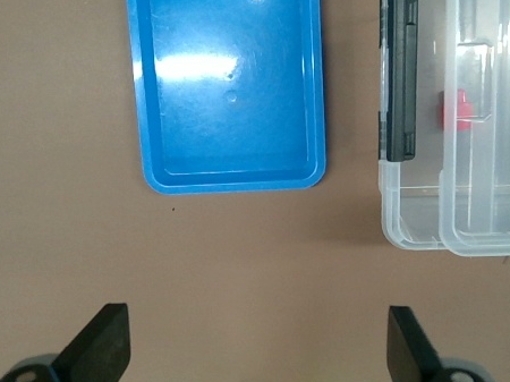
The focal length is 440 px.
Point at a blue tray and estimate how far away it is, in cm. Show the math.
Location: (226, 22)
Opposite edges: (134, 75), (321, 66)
Size in the image = √((321 − 134)² + (75 − 66)²) = 187 px
Real size ≈ 26.2 cm
Depth = focal length × real size / size in the image = 440 × 26.2 / 187 = 61.6 cm
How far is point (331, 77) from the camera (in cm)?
63.8
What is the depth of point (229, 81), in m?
0.640
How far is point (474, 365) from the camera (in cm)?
70.7
